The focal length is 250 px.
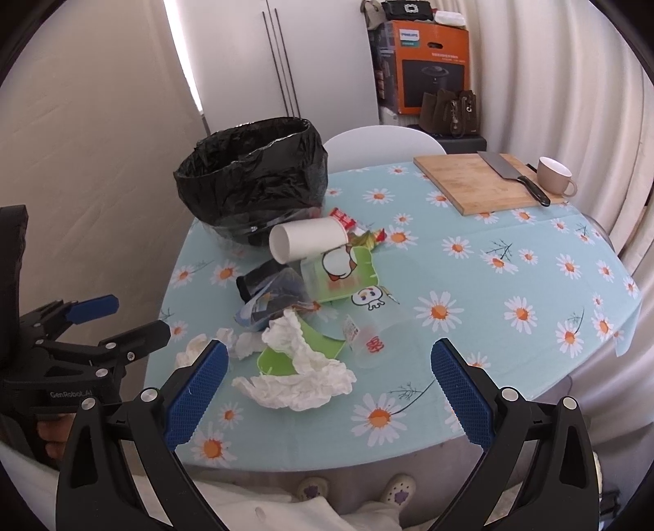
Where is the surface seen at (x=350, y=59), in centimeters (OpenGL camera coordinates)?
(13.6, 117.0, -100.9)

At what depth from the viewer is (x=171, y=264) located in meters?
0.730

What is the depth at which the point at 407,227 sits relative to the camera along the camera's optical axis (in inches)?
16.80

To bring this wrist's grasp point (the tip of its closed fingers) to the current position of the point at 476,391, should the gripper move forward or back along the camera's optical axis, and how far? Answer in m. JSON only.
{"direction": "back", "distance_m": 0.061}

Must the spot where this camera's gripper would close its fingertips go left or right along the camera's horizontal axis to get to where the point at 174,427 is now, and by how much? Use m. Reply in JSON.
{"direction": "left", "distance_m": 0.050}

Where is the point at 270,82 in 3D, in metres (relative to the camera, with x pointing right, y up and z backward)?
(-0.302, 1.035, -1.063)

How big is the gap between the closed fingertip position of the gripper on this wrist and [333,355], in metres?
0.153

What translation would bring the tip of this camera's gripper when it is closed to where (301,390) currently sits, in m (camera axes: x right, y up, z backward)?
(-0.025, -0.083, -0.103)

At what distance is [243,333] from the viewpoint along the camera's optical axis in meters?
0.329

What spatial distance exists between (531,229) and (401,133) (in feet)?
1.463

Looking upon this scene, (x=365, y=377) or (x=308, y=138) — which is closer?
(x=365, y=377)

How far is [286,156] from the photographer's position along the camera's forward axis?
0.295 metres

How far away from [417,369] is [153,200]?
84.8 cm

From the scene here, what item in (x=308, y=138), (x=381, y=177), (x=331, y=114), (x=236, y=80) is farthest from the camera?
(x=331, y=114)

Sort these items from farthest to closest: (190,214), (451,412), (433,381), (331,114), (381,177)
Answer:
(331,114), (190,214), (381,177), (433,381), (451,412)

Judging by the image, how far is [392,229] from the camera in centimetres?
42.8

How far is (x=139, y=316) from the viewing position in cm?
53.2

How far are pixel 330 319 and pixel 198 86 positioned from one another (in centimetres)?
145.8

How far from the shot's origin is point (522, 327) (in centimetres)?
26.1

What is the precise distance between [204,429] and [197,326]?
0.166 m

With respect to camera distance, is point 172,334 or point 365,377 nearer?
point 365,377

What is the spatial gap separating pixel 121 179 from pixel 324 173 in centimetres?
58.8

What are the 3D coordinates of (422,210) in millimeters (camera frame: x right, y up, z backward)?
(187, 118, -452)

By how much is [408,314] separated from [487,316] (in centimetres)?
11.4

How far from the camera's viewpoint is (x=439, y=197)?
473 millimetres

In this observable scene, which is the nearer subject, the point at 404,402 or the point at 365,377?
the point at 404,402

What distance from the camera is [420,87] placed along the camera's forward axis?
0.938 meters
